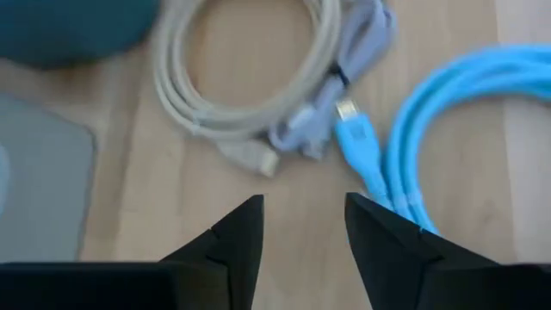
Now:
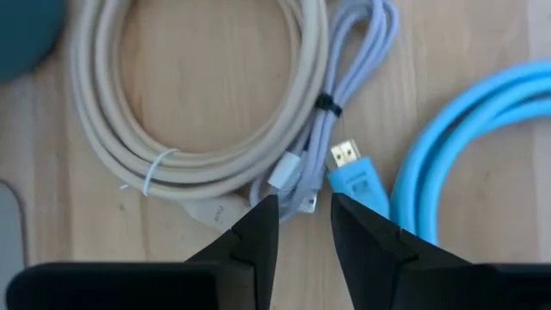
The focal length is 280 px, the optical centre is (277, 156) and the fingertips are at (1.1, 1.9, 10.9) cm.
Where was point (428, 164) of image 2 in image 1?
[411, 121]
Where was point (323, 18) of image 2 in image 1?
[336, 8]
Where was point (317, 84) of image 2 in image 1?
[330, 57]
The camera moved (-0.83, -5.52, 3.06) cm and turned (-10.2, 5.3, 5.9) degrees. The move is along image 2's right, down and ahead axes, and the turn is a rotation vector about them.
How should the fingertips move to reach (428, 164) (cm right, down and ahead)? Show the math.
Same point in image 1: (411, 121)
Lens distortion: small
Corrected for the turn = (411, 121) rotated by (10.2, -5.3, -5.9) degrees = (379, 59)
Disparity in y = 59 - 164 = -105 px
Pixels from centre = 59 - 156 = -97 px
Depth = (focal length · move down - pixels from centre · move ahead) / disparity = (280 · (-5.52) - (-97) · 3.06) / (-105) = (-1545.6 - (-296.82)) / (-105) = -1248.78 / (-105) = 11.9 cm
Right of the camera = (x - centre x) · depth / focal length = (428 - 277) · 11.9 / 280 = 6.4 cm
Down from the camera = (y - centre y) · depth / focal length = (164 - 156) · 11.9 / 280 = 0.3 cm
Offset = (right, down, depth) - fingertips = (6.4, 0.3, 11.9) - (1.1, 1.9, 10.9) = (5.3, -1.6, 1.0) cm
Is that point where the fingertips would close? no
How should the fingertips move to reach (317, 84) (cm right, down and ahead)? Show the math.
Same point in image 1: (330, 57)
Lens distortion: small
Corrected for the turn = (330, 57) rotated by (10.2, -5.3, -5.9) degrees = (293, -6)
Disparity in y = -6 - 84 = -90 px
Pixels from centre = -6 - 156 = -162 px
Depth = (focal length · move down - pixels from centre · move ahead) / disparity = (280 · (-5.52) - (-162) · 3.06) / (-90) = (-1545.6 - (-495.72)) / (-90) = -1049.88 / (-90) = 11.7 cm
Right of the camera = (x - centre x) · depth / focal length = (317 - 277) · 11.7 / 280 = 1.7 cm
Down from the camera = (y - centre y) · depth / focal length = (84 - 156) · 11.7 / 280 = -3.0 cm
Offset = (right, down, depth) - fingertips = (1.7, -3.0, 11.7) - (1.1, 1.9, 10.9) = (0.6, -4.9, 0.8) cm
Is that point where the fingertips would close? no
